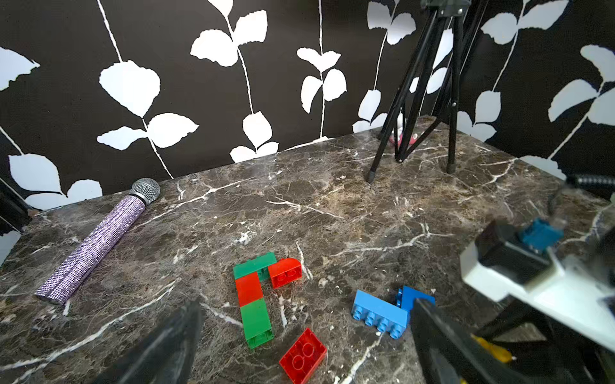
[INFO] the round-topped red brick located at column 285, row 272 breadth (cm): 4.8
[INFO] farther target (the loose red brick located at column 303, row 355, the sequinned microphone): sequinned microphone
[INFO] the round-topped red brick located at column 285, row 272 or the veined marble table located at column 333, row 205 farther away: veined marble table
